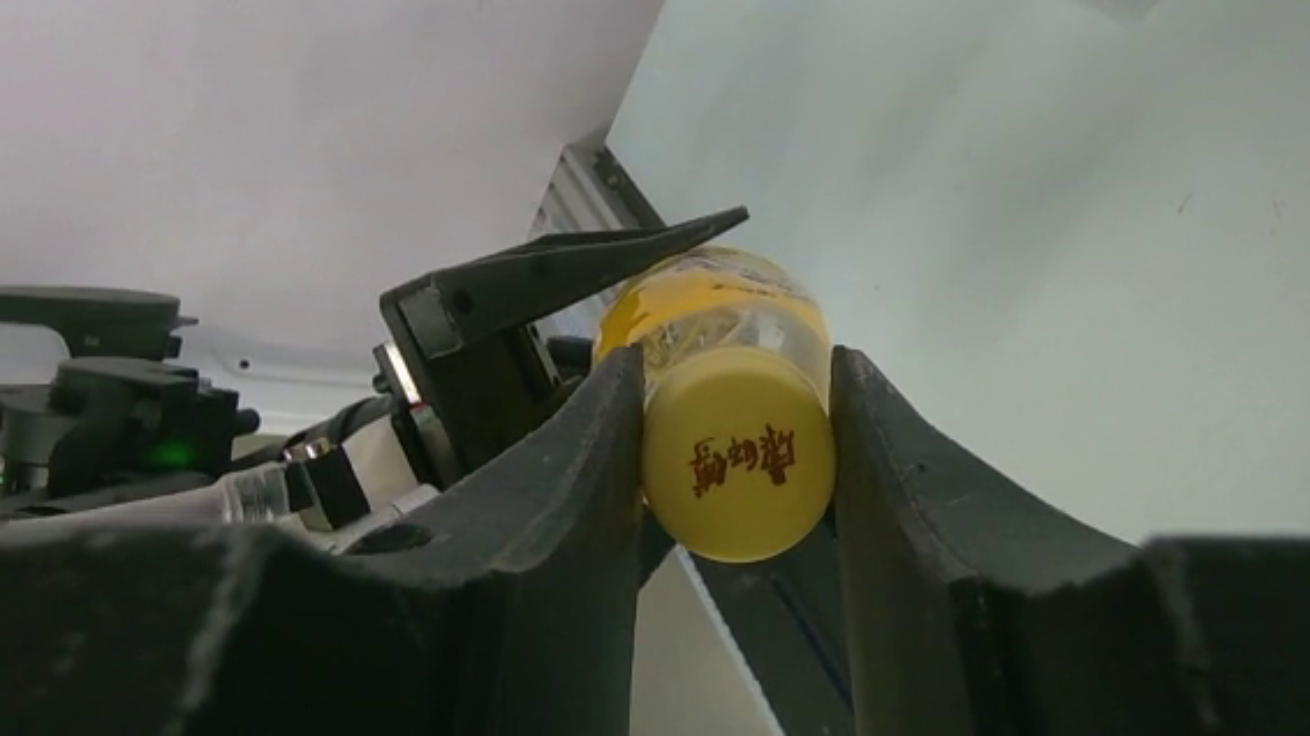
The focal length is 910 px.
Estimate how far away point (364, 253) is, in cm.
83.2
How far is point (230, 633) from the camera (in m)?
0.04
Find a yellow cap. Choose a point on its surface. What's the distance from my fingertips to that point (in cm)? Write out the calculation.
Where the fingertips would meet: pixel (743, 363), depth ≈ 14.9 cm
Yellow cap: pixel (737, 438), depth ≈ 12.9 cm
Ahead = object depth - fingertip depth = 12.9 - 14.9 = -2.0 cm
Right of the fingertips ≈ -0.1 cm
Down from the fingertips ≈ 0.8 cm
Distance = sqrt(ahead^2 + right^2 + down^2) = sqrt((-2.0)^2 + (-0.1)^2 + 0.8^2) = 2.2 cm
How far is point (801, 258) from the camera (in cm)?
60.1
